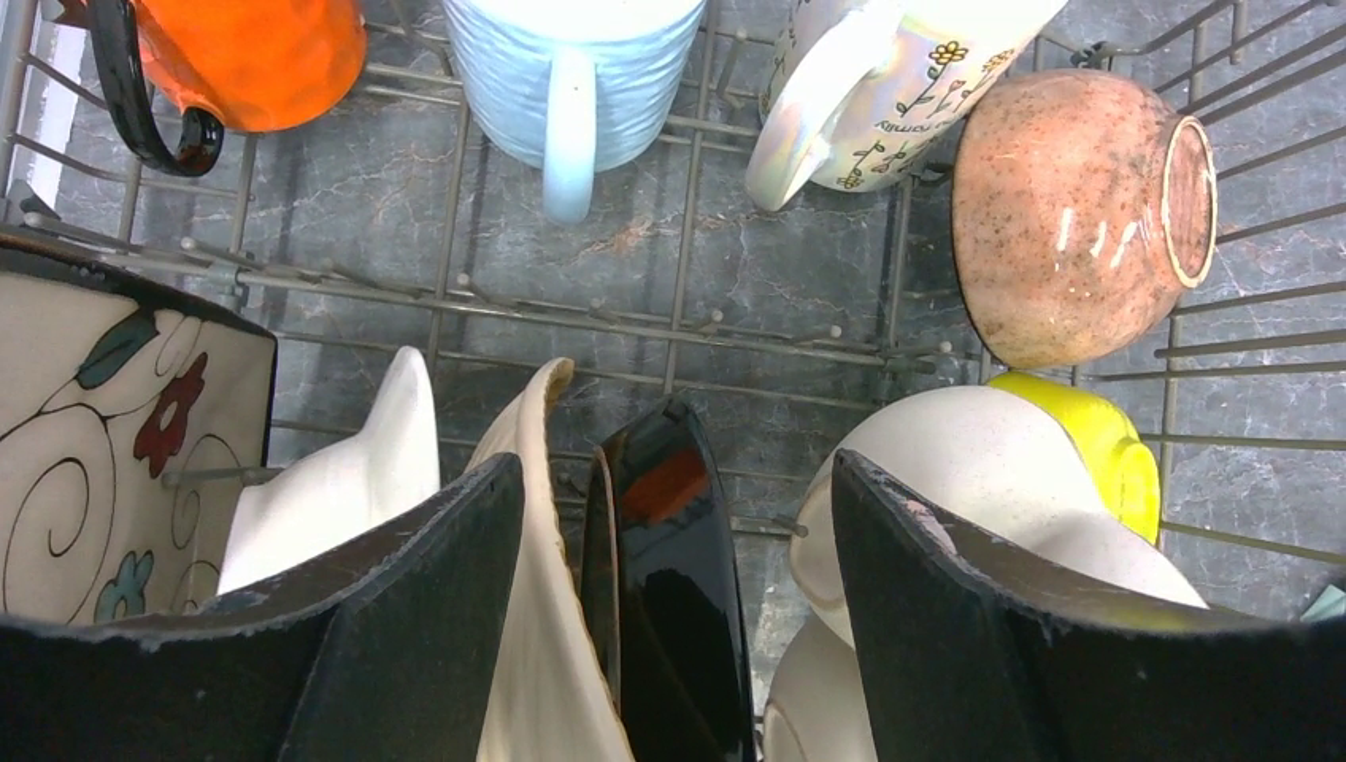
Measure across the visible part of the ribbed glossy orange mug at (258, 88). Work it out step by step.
Actual size ~ 8.6 cm
Opposite edges: (102, 88), (349, 88)
Size in pixels = 349 - 102 = 247 px
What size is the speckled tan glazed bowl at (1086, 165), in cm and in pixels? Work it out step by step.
Actual size ~ 11.1 cm
Opposite edges: (1078, 70), (1092, 357)
Size in pixels = sqrt((1092 - 1078)**2 + (357 - 70)**2) = 287 px
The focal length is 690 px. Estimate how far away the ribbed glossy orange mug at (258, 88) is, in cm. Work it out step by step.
Depth = focal length * actual size / size in pixels = 690 * 8.6 / 247 = 24.0 cm
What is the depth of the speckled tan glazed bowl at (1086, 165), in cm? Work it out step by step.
Depth = focal length * actual size / size in pixels = 690 * 11.1 / 287 = 26.7 cm
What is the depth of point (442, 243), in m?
0.34
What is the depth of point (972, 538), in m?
0.10
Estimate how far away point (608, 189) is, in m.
0.35
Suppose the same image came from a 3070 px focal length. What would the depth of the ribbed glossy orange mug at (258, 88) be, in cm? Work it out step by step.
Depth = focal length * actual size / size in pixels = 3070 * 8.6 / 247 = 106.9 cm
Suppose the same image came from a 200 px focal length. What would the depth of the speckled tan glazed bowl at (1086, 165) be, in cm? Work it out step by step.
Depth = focal length * actual size / size in pixels = 200 * 11.1 / 287 = 7.7 cm
